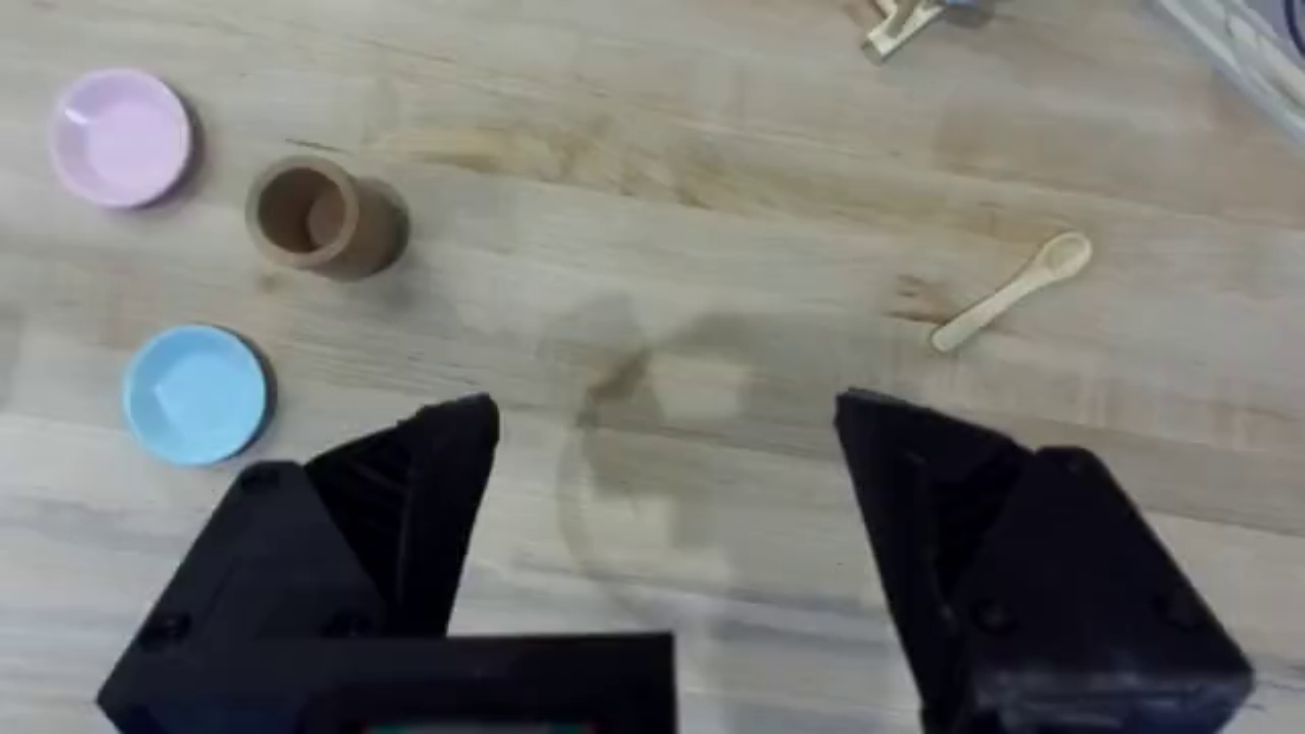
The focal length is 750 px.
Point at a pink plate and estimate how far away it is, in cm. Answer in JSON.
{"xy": [121, 137], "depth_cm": 42.9}
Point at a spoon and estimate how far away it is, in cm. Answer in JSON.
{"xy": [1012, 292], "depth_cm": 44.3}
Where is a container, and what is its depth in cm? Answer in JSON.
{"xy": [323, 221], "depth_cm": 42.2}
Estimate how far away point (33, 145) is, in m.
0.43
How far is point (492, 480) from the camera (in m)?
0.44
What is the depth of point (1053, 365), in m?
0.45
